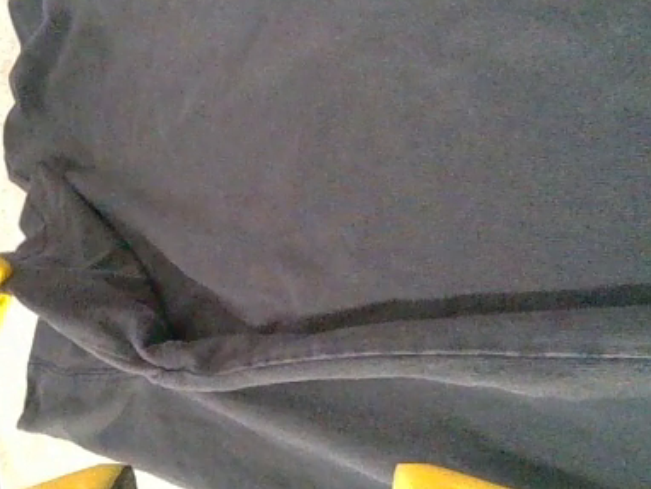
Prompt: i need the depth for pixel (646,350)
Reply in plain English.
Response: 19.5 centimetres or so.

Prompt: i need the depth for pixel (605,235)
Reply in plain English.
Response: 20.0 centimetres or so.

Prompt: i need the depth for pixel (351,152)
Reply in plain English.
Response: 26.7 centimetres or so.

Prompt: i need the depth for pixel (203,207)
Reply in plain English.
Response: 34.4 centimetres or so.

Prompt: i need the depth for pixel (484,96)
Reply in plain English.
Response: 22.3 centimetres or so.

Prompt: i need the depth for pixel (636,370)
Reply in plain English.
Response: 19.8 centimetres or so.

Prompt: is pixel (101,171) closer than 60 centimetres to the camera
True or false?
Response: True

